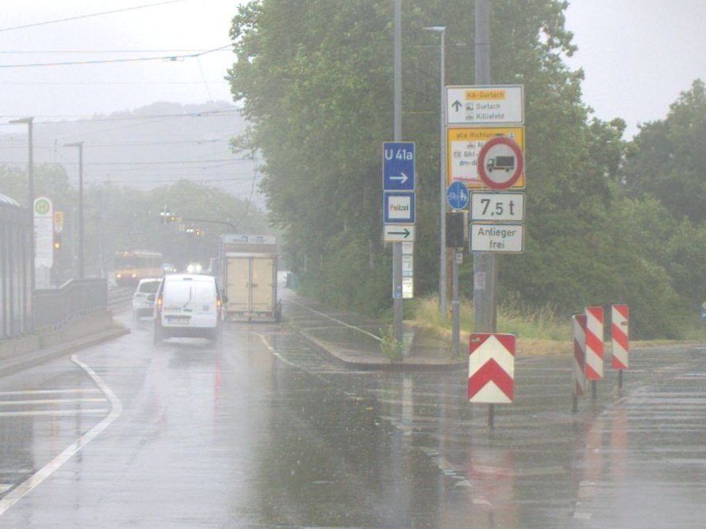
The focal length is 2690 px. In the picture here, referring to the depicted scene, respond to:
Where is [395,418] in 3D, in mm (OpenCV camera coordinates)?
(466, 1668, 29393)

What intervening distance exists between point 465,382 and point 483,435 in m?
0.61

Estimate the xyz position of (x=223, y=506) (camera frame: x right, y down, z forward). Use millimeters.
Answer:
(-1415, 2624, 29236)

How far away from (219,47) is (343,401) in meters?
4.07

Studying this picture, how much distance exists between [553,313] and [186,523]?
4603 millimetres

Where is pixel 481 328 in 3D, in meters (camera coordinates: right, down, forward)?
(1.40, 0.70, 29.42)

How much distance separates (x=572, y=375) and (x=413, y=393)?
1745 millimetres

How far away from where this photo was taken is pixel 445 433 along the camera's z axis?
29.5 meters

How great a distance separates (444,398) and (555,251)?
6.58 ft

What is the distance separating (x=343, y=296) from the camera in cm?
2942

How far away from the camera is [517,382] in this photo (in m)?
29.5

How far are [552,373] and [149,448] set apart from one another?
4.48 m

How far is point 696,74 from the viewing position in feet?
95.9

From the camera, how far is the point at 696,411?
1150 inches

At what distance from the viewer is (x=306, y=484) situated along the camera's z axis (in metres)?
29.4

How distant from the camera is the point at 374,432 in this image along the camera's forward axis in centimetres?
2943

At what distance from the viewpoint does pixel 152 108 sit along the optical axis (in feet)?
95.6

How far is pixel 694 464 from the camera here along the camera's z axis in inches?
1140
